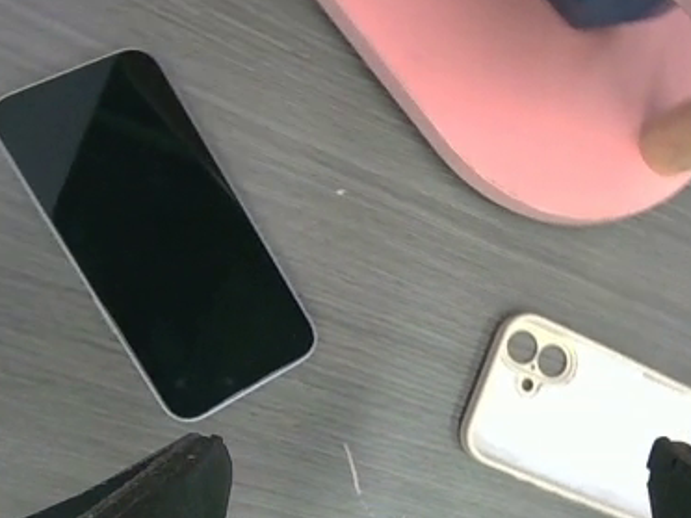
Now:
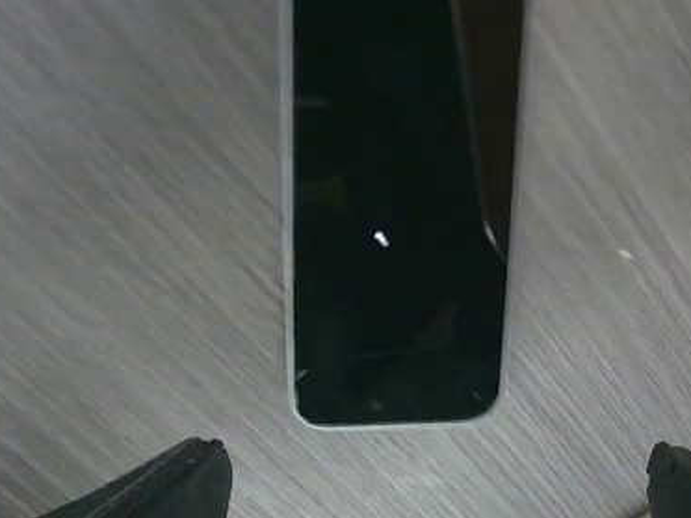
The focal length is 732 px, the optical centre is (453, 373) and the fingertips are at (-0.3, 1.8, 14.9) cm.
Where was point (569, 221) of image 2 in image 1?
[287, 192]
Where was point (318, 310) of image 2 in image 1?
[145, 334]
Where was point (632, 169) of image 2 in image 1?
[306, 137]
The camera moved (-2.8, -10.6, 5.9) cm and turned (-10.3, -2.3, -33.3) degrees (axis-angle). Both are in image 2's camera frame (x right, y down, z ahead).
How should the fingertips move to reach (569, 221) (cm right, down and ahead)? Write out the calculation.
Same point in image 1: (287, 192)
Lens distortion: small
With the camera's turn undone = (287, 192) rotated by (10.3, 2.3, 33.3) degrees = (479, -6)
Shift in y = -6 − 221 = -227 px
Pixels from centre = -6 − 373 = -379 px
Depth = (focal length × move down − pixels from centre × move ahead) / shift = (732 × (-10.6) − (-379) × 5.9) / (-227) = (-7759.2 − (-2236.1)) / (-227) = -5523.1 / (-227) = 24.3 cm
Right of the camera = (x − centre x) × depth / focal length = (569 − 453) × 24.3 / 732 = 3.9 cm
Down from the camera = (y − centre y) × depth / focal length = (221 − 373) × 24.3 / 732 = -5.0 cm
Offset = (right, down, depth) − fingertips = (3.9, -5.0, 24.3) − (-0.3, 1.8, 14.9) = (4.2, -6.8, 9.4) cm
If I closed now, would that point be between the fingertips? no
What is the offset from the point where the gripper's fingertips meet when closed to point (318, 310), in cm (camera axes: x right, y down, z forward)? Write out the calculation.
Same point in image 1: (145, 334)
Lens distortion: small
With the camera's turn undone = (145, 334) rotated by (10.3, 2.3, 33.3) degrees = (276, 46)
Shift in y = 46 − 310 = -264 px
Pixels from centre = 46 − 373 = -327 px
Depth = (focal length × move down − pixels from centre × move ahead) / shift = (732 × (-10.6) − (-327) × 5.9) / (-264) = (-7759.2 − (-1929.3)) / (-264) = -5829.9 / (-264) = 22.1 cm
Right of the camera = (x − centre x) × depth / focal length = (318 − 453) × 22.1 / 732 = -4.1 cm
Down from the camera = (y − centre y) × depth / focal length = (310 − 373) × 22.1 / 732 = -1.9 cm
Offset = (right, down, depth) − fingertips = (-4.1, -1.9, 22.1) − (-0.3, 1.8, 14.9) = (-3.8, -3.7, 7.2) cm
If I closed now, would that point be between the fingertips? no
